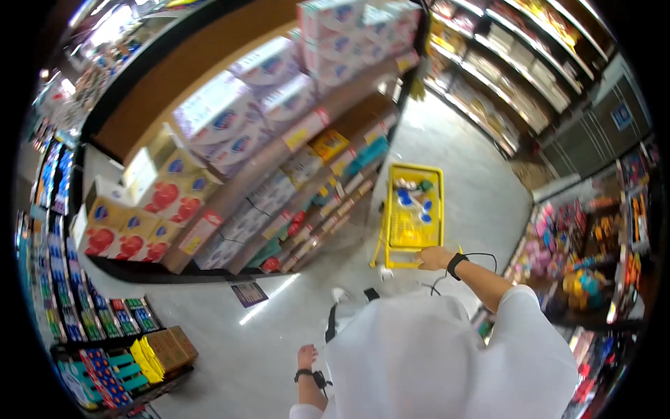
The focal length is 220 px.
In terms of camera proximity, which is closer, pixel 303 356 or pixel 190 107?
pixel 190 107

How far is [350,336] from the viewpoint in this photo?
36.8 centimetres

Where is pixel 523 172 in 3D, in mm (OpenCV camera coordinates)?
(1876, -401, 1538)

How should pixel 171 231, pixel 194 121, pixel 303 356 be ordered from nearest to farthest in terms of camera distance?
pixel 194 121 → pixel 171 231 → pixel 303 356

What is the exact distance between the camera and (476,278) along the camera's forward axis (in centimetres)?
37.8

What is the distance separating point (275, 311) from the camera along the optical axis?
51.78 inches

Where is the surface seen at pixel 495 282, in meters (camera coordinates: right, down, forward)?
(0.321, 0.145, 0.334)

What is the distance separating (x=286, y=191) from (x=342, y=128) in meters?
0.26

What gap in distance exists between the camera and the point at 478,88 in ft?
4.90

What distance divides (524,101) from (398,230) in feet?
5.06

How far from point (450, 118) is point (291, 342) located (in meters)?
2.20

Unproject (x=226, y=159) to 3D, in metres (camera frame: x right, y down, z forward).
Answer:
(-0.160, -0.075, 0.269)

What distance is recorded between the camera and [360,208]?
1.46 meters

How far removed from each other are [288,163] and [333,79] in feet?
0.85

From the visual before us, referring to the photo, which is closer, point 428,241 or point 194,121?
point 194,121

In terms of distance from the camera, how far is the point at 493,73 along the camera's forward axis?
3.619 feet

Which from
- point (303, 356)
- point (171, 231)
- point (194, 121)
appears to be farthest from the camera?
point (303, 356)

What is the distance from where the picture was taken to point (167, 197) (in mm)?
217

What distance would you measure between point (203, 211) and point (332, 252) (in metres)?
1.15

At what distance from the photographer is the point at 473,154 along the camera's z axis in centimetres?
155.8

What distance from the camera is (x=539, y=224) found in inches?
48.96

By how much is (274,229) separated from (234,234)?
14.1 cm
